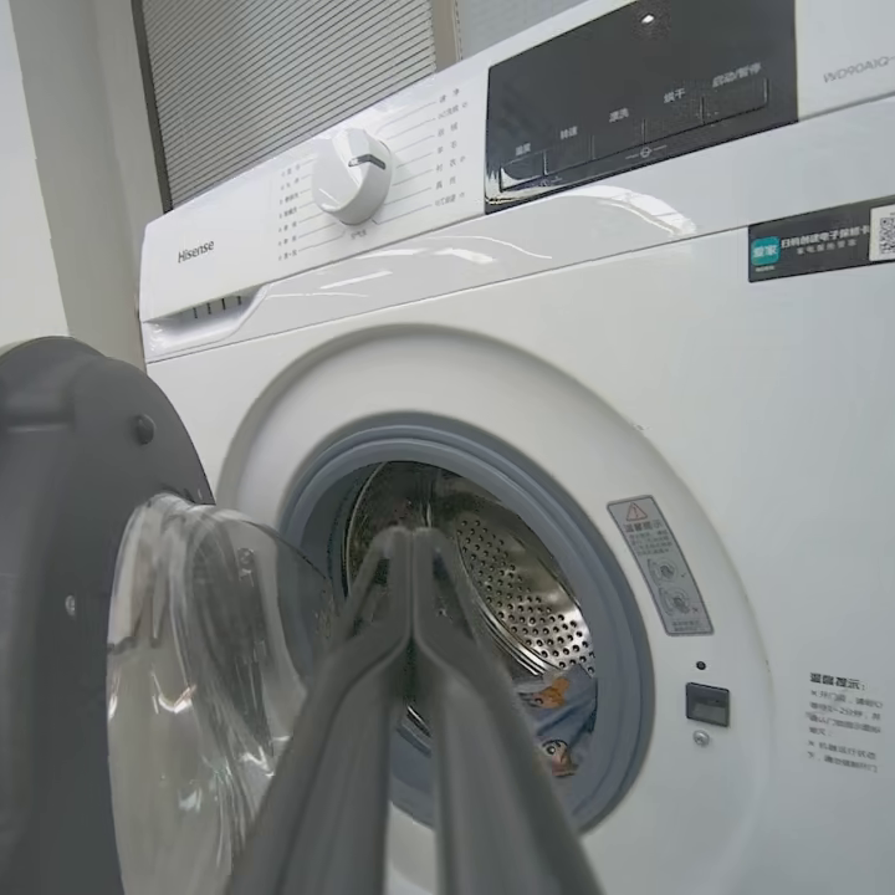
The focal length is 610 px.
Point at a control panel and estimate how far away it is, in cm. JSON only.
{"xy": [642, 100], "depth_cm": 29.5}
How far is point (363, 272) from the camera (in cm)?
40.6
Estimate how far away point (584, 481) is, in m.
0.35
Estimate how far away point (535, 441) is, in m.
0.37
